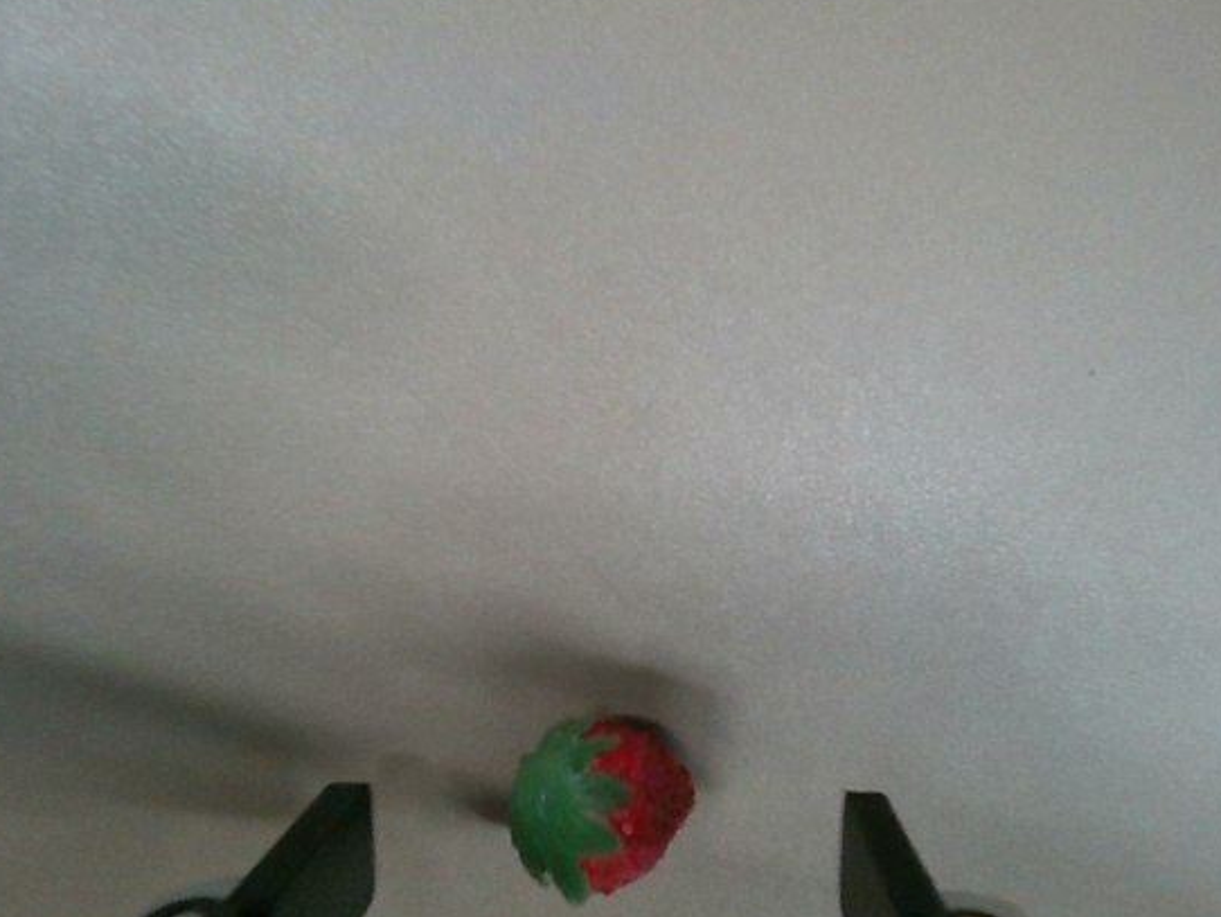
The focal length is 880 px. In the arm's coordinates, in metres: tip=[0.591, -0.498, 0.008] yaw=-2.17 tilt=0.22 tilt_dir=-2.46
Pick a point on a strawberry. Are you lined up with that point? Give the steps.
Strawberry: at (602, 798)
Spot straight below the gripper: (607, 846)
Gap right in the picture ≈ -0.002 m
Gap up in the picture ≈ 0.013 m
Picture right, in the arm's axes = (cos(yaw), sin(yaw)) = (cos(-2.17), sin(-2.17)) = (-0.564, -0.826)
Picture up, in the arm's axes = (-sin(yaw), cos(yaw)) = (0.826, -0.564)
Move = gap right · picture right + gap up · picture up = -0.002 · (-0.564, -0.826) + 0.013 · (0.826, -0.564) = (0.012, -0.006) m
Target = tip + move = (0.591, -0.498) + (0.012, -0.006) = (0.603, -0.504) m
Length of the move = √(0.012² + (-0.006)²) = 0.013 m
Lined up (within 0.02 m)? 0.013 < 0.02, so yes
